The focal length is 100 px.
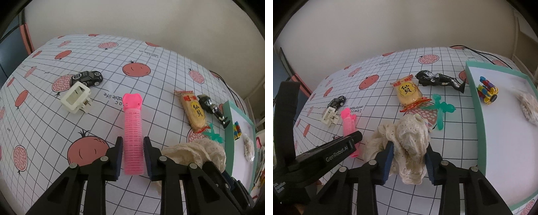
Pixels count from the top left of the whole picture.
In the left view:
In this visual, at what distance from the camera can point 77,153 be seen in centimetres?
13.4

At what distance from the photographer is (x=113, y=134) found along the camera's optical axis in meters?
0.16

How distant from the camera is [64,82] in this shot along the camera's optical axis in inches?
7.88

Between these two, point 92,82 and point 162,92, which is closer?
point 92,82

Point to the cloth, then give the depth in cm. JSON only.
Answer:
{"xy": [196, 153], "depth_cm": 10.1}

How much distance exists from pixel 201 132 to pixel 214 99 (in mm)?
159

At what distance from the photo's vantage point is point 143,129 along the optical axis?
0.548 ft

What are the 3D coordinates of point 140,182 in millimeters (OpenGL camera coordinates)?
(12, -100, -125)

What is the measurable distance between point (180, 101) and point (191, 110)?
0.140 ft

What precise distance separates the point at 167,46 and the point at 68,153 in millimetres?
535

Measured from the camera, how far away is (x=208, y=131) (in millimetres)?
168

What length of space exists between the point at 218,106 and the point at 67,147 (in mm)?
376

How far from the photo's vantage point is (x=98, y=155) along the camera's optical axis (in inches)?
5.45

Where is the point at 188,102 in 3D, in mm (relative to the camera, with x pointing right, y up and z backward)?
(108, 21, -175)

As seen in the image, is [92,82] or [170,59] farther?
[170,59]

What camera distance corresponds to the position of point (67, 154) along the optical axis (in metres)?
0.13

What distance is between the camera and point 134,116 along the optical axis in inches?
5.05

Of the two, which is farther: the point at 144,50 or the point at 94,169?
the point at 144,50

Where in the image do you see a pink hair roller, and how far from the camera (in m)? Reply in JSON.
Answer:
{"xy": [133, 132], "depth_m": 0.119}
